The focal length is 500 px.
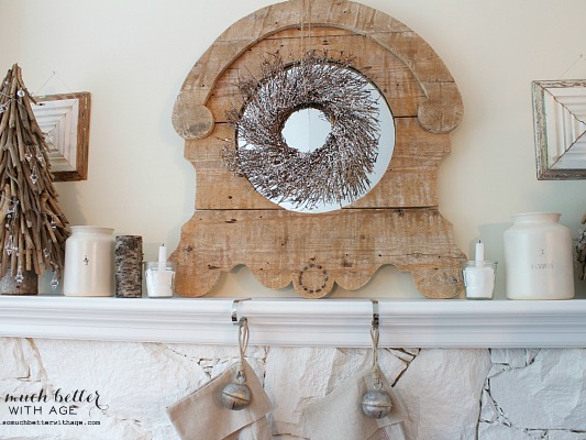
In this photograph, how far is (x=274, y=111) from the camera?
46.6 inches

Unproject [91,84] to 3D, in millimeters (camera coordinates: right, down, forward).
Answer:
(-539, -364, 1357)

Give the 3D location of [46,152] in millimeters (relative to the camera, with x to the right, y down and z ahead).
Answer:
(-628, -172, 1293)

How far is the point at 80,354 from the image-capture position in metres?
1.17

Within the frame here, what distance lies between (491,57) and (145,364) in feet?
3.61

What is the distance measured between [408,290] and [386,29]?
63 centimetres

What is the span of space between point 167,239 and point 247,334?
0.36 m

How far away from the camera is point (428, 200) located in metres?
1.16

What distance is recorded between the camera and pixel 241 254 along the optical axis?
1191 millimetres

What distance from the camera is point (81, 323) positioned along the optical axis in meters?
1.13

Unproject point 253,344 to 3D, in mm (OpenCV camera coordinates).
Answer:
(-86, 271, 1094)

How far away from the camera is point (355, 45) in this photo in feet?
4.04

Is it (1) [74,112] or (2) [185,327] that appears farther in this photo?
(1) [74,112]

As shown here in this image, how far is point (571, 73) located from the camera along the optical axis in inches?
47.2

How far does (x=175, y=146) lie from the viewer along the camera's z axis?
130cm

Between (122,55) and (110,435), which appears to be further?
(122,55)

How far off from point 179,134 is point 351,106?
1.40ft

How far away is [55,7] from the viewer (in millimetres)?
1401

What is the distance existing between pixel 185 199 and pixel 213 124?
20 centimetres

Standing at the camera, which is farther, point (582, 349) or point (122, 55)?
point (122, 55)

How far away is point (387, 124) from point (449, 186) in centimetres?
21
